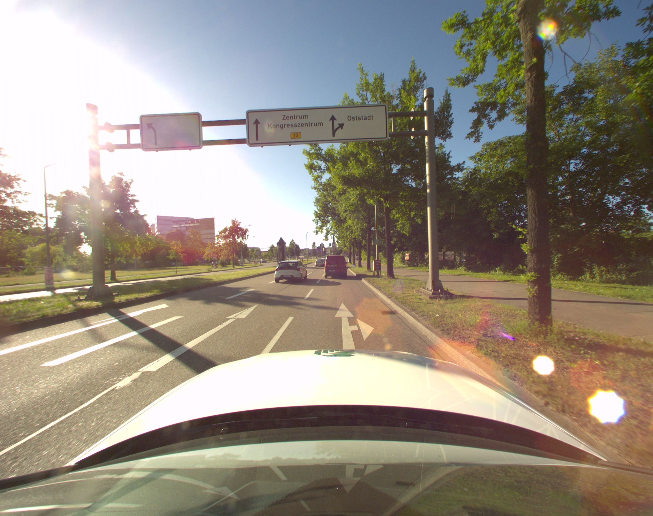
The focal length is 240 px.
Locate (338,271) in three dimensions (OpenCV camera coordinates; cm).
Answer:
(57, 107, 1814)

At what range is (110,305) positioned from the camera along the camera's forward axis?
7.93 meters

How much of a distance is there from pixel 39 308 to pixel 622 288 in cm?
1886

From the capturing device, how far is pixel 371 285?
1245 centimetres

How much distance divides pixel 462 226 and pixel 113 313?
19202 millimetres

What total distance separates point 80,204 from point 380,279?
28484 millimetres

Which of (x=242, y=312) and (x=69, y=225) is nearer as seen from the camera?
(x=242, y=312)

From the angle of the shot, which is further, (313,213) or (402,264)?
(313,213)

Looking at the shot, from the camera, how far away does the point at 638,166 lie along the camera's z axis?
29.8 ft

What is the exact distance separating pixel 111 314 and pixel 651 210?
19.5 metres

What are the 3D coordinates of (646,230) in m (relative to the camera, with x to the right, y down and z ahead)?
(12.04, -0.97, 9.34)

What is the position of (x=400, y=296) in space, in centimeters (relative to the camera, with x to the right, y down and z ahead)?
(234, 133, 817)

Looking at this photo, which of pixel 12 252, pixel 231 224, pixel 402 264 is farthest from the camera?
pixel 12 252

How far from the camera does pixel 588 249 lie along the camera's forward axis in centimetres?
1189

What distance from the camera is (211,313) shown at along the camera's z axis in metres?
6.94

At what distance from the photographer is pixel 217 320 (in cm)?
624

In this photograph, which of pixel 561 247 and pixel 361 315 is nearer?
pixel 361 315

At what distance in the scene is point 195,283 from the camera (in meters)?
14.0

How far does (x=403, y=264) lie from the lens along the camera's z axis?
103 ft

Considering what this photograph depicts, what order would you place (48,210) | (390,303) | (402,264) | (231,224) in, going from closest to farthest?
(390,303) < (48,210) < (402,264) < (231,224)

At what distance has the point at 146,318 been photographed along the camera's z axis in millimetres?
6591

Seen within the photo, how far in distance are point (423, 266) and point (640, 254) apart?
16562 mm

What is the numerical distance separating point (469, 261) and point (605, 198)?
29.9 ft
